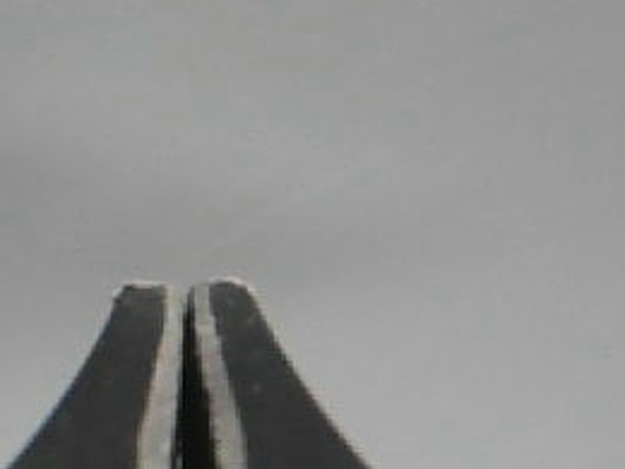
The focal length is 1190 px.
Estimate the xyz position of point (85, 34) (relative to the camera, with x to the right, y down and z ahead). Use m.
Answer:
(-0.032, -0.028, 0.162)

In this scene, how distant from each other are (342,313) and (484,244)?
2.7 centimetres

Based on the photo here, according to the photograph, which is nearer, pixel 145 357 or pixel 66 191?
pixel 145 357

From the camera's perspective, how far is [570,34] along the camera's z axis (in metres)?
0.178

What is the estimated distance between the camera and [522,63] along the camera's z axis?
0.179m

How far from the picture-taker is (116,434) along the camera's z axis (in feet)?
0.295

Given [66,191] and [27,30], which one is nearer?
[27,30]

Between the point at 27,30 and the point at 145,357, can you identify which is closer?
the point at 145,357

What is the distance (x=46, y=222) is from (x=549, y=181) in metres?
0.080

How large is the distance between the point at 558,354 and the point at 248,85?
8.7cm

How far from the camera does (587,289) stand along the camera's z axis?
0.704ft

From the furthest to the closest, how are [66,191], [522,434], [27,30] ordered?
[522,434] → [66,191] → [27,30]

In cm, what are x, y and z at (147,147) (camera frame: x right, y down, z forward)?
(-2.5, -1.3, 17.9)

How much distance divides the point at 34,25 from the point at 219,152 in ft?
0.120

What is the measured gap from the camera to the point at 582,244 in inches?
8.10

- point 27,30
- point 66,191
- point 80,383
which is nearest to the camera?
point 80,383

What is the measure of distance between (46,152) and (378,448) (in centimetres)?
9.7

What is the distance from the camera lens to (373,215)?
0.193 metres

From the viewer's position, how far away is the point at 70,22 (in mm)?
160

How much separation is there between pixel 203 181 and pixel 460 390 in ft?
0.236

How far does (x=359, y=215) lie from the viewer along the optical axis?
0.192m

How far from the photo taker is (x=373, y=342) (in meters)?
0.215

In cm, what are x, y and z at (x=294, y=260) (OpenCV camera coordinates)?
(-0.3, 0.4, 19.8)
